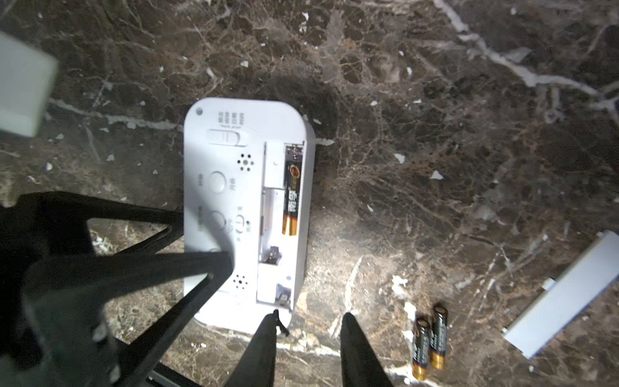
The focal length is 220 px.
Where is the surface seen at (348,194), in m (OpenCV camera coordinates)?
(0.032, -0.003, 0.166)

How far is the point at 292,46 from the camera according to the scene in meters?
0.158

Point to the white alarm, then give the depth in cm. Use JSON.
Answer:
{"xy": [234, 207], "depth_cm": 13.1}

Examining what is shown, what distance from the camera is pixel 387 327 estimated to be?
17.6cm

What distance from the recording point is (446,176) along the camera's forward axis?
0.506 ft

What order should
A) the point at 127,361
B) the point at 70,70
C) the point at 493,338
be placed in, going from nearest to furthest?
the point at 127,361 → the point at 493,338 → the point at 70,70

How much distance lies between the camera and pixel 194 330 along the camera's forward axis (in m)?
0.205

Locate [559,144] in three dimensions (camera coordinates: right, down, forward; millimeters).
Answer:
(165, -33, 141)

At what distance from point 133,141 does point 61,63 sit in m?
0.089

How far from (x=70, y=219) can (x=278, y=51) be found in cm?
17.0

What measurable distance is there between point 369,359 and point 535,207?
0.164 metres

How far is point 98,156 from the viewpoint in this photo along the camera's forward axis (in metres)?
0.195

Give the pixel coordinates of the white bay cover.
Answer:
[566,297]

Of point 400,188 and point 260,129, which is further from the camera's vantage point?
point 400,188

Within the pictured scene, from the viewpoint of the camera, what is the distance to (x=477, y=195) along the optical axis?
0.153m

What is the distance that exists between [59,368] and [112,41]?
0.217 m

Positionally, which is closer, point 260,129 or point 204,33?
point 260,129

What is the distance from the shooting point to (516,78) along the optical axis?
0.140 meters

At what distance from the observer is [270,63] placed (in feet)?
0.529
